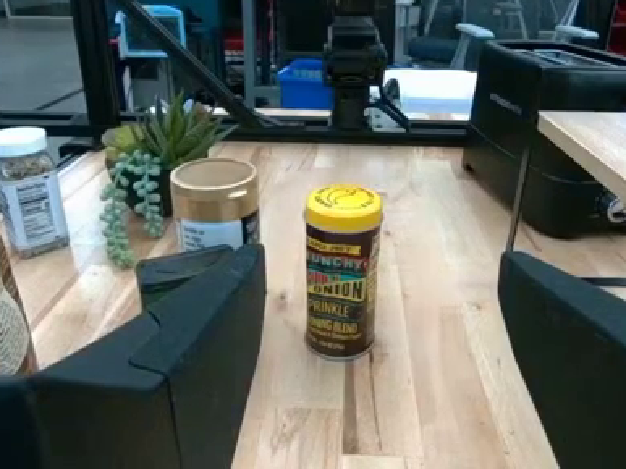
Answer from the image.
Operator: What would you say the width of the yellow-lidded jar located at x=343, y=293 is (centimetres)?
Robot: About 4.4 cm.
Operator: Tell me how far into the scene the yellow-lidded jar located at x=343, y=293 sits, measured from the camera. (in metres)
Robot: That's 0.330 m.
